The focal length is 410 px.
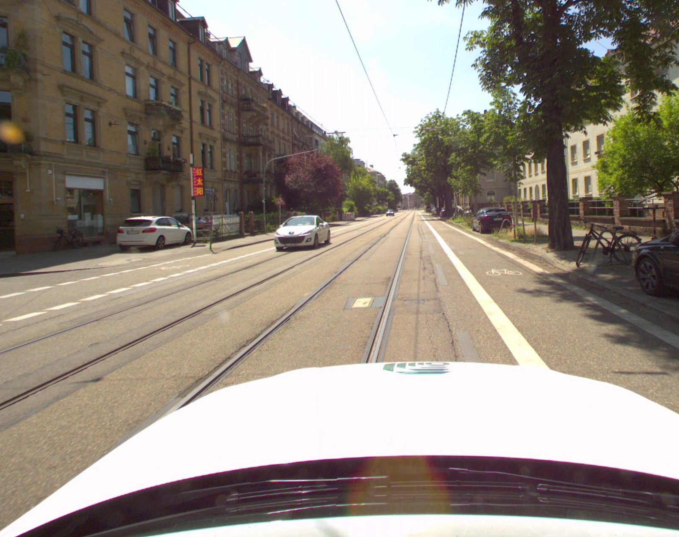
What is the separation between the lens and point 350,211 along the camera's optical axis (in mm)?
66297

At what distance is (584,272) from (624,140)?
1331 cm

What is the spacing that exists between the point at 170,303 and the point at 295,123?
57.4 metres

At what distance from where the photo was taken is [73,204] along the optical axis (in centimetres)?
2449

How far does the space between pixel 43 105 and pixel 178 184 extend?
11.7m

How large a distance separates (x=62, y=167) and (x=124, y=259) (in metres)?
9.17

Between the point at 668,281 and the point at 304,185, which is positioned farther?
the point at 304,185

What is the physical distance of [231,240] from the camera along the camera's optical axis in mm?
23353

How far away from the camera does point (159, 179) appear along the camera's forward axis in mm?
30367

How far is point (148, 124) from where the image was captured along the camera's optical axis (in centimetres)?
2864

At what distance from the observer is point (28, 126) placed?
20.9 m

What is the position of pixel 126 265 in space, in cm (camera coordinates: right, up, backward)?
(-658, 22, -1459)

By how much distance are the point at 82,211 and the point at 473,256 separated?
72.5ft

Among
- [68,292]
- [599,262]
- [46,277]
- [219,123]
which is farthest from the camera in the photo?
[219,123]

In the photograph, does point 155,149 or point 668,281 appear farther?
point 155,149

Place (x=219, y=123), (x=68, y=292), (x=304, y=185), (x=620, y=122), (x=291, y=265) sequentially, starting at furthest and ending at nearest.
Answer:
(x=304, y=185), (x=219, y=123), (x=620, y=122), (x=291, y=265), (x=68, y=292)

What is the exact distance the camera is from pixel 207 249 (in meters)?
19.4

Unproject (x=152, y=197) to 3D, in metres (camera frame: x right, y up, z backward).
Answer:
(-12.69, 5.09, -31.02)

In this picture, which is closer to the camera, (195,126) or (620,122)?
(620,122)

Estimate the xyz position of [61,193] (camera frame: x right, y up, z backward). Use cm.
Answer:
(-1336, 383, -2258)

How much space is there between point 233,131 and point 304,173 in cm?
850

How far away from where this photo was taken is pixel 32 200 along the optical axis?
2144cm

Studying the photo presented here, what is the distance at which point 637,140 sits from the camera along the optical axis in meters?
16.5
